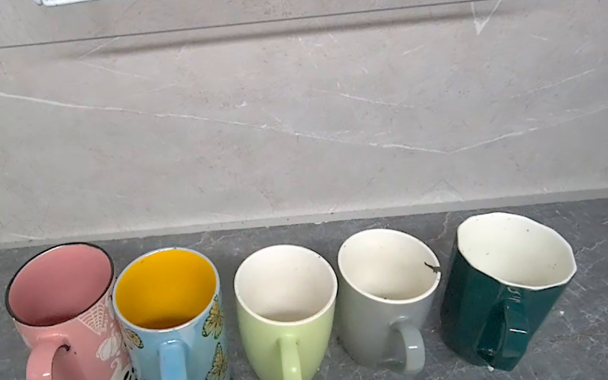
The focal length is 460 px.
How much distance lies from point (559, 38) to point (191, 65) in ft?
1.308

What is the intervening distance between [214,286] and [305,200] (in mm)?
285

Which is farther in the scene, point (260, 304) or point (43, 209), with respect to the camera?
point (43, 209)

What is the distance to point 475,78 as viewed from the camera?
57.0 centimetres

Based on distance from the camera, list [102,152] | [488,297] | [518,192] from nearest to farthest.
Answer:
[488,297] < [102,152] < [518,192]

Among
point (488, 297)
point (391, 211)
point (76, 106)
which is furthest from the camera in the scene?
point (391, 211)

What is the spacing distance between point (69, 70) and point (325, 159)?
0.312 meters

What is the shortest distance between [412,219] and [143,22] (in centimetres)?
38.1

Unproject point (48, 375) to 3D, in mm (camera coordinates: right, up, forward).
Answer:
(-176, -119, 283)

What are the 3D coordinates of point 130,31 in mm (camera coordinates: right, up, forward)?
(-182, 152, 467)

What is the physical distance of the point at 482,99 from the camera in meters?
0.586

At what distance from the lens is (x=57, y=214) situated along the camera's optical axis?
0.559 m

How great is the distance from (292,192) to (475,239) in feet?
0.812

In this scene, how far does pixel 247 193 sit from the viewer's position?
59.4 cm

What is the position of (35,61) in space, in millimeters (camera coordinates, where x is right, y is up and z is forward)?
(-287, 128, 463)

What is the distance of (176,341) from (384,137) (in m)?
0.367

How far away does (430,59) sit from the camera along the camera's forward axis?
0.548 meters

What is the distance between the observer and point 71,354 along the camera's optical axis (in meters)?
0.320

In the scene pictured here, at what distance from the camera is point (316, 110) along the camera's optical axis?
55.2 centimetres

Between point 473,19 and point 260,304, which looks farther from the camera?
point 473,19

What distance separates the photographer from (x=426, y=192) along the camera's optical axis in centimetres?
64.2

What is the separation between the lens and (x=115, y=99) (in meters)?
0.499

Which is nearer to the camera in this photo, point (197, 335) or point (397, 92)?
point (197, 335)
